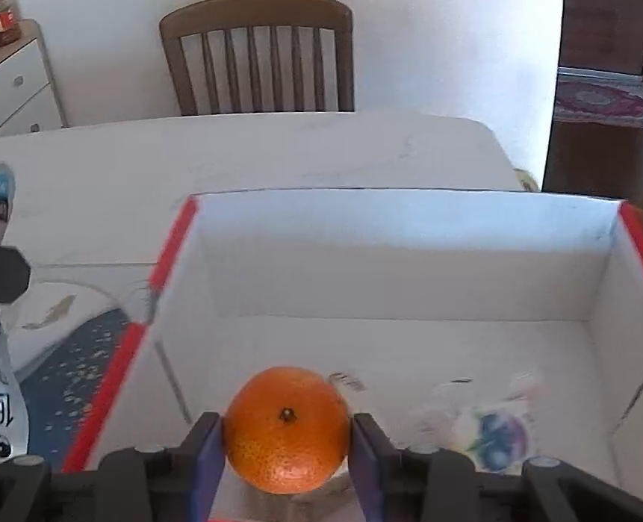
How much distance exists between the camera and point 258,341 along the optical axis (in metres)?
0.390

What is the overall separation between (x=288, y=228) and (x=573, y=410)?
22.0 cm

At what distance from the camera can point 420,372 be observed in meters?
0.360

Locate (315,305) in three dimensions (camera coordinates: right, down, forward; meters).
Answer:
(-0.004, 0.032, 0.397)

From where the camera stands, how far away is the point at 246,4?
1139 millimetres

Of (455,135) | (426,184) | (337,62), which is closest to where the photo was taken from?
(426,184)

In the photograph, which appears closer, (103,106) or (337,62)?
(337,62)

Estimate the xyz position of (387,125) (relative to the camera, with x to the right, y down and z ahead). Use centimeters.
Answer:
(7.9, -16.1, 64.4)

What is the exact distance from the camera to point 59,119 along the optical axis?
54.13 inches

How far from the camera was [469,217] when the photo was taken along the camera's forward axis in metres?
0.339

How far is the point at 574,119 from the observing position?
2311 millimetres

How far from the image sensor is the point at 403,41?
1234 mm

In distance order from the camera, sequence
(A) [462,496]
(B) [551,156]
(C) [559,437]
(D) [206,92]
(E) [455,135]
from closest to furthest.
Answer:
(A) [462,496]
(C) [559,437]
(E) [455,135]
(D) [206,92]
(B) [551,156]

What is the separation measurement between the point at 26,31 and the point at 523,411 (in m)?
1.464

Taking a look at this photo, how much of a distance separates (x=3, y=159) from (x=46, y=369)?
44.9 cm

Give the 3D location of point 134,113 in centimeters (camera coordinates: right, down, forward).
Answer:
(-49.7, -40.3, 139.7)

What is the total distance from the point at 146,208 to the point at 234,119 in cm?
20.2

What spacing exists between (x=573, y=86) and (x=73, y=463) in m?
2.944

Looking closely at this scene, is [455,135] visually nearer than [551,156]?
Yes

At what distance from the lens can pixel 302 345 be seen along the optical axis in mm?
386

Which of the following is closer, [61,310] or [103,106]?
[61,310]

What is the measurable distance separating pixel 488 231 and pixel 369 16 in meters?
1.020

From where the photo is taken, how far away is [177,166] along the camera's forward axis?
0.606 metres
